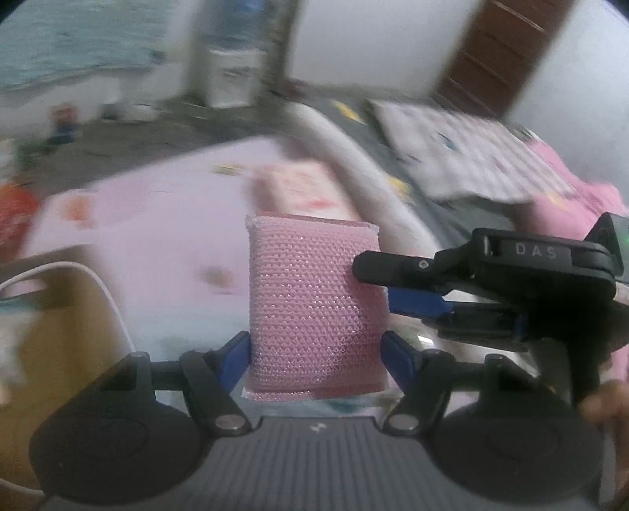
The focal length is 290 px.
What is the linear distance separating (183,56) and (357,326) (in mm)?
1697

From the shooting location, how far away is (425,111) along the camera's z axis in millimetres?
645

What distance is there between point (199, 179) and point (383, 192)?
0.319m

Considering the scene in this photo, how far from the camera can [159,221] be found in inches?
15.96

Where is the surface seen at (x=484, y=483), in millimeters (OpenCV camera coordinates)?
(30, 40, 36)

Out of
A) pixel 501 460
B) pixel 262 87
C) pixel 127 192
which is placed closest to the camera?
pixel 501 460

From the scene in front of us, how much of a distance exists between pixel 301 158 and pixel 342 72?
1.675m

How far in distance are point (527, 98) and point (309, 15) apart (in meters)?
1.809

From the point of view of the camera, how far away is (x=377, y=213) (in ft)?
1.483

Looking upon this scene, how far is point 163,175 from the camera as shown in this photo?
456 millimetres

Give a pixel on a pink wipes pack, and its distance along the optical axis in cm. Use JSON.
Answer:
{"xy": [303, 189], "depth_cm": 44.7}

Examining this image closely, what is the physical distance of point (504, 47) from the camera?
5.010ft

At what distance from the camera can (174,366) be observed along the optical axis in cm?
8.4

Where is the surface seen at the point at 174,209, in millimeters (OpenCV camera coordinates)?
(-236, -92, 425)

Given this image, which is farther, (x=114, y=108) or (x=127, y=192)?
(x=114, y=108)

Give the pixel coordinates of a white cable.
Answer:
(105,291)

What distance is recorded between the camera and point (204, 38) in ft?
3.591

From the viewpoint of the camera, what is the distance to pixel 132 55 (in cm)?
93.0

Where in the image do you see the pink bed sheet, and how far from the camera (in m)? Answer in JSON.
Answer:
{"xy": [165, 219], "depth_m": 0.410}

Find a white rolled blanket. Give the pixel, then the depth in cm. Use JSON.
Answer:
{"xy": [354, 157], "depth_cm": 47.3}

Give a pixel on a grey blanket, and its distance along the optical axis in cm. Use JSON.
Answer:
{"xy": [463, 204], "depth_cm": 57.4}

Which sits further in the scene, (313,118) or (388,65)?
(388,65)

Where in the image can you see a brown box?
[58, 315]
